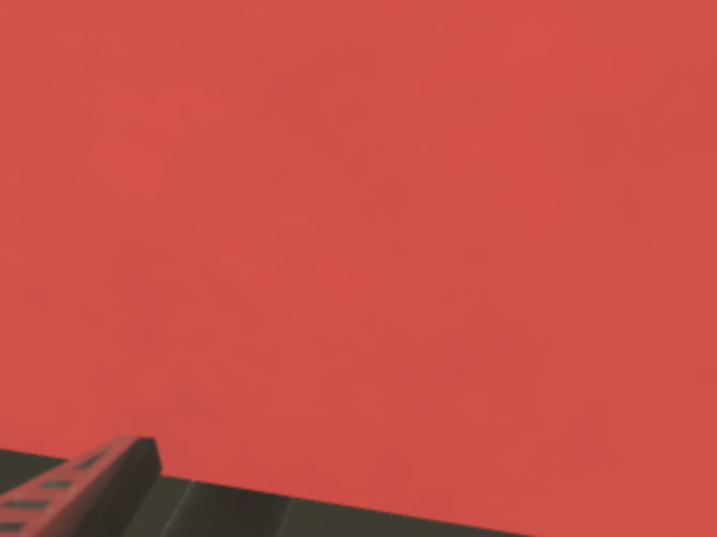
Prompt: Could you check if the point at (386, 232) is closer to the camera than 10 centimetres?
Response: No

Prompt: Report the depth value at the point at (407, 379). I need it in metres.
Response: 0.251 metres

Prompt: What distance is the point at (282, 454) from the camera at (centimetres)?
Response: 27.7 centimetres

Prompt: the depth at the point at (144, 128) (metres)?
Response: 0.228 metres

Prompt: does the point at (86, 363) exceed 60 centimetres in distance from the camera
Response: No

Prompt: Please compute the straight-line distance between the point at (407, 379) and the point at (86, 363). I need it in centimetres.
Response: 11.2 centimetres

